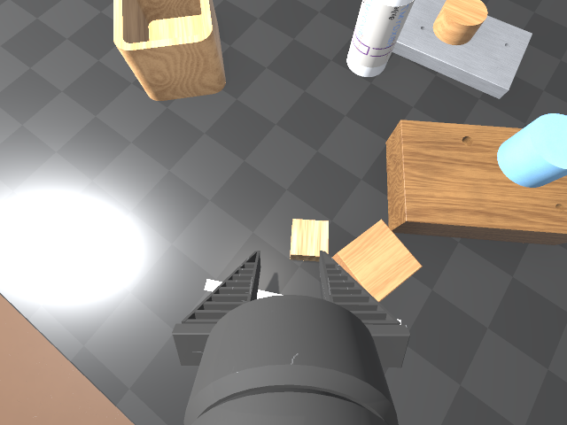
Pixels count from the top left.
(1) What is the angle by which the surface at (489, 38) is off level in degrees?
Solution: about 0 degrees
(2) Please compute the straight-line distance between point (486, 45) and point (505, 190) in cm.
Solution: about 20.5 cm
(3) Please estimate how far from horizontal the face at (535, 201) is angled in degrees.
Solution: about 0 degrees
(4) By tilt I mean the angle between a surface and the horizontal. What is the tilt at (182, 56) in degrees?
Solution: about 90 degrees
